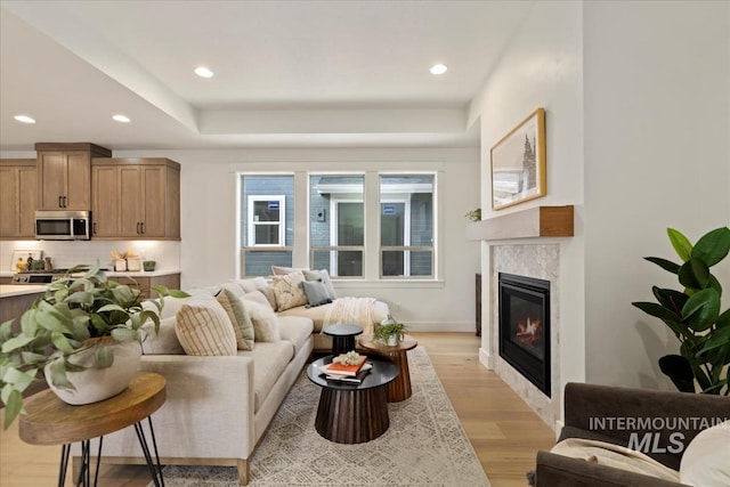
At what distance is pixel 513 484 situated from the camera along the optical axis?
182cm

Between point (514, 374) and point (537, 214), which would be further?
point (514, 374)

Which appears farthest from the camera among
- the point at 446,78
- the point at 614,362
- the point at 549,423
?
the point at 446,78

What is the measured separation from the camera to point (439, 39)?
2.85 meters

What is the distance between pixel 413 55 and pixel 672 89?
6.30ft

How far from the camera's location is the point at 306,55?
3.08 meters

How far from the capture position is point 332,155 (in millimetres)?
5109

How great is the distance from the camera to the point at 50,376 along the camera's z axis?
3.92ft

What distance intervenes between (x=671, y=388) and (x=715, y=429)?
47.4 inches

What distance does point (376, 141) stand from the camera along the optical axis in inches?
186

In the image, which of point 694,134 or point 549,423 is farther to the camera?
point 549,423

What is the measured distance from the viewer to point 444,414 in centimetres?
254

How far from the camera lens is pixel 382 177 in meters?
5.25

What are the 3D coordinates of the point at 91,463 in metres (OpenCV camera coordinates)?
(-1.55, 1.25, 1.94)

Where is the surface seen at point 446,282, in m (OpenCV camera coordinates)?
(1.21, 0.58, 5.09)

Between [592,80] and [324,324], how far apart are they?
3.08m

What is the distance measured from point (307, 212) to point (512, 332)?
3.30 m

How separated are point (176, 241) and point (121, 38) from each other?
115 inches

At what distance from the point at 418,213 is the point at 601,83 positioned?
11.2ft

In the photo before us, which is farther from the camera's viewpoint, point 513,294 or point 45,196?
point 45,196

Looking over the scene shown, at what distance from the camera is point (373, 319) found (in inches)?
146

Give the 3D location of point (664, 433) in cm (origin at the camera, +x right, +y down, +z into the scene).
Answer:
(117, 74, 133)

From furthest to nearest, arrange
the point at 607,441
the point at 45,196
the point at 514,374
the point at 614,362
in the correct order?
the point at 45,196, the point at 514,374, the point at 614,362, the point at 607,441
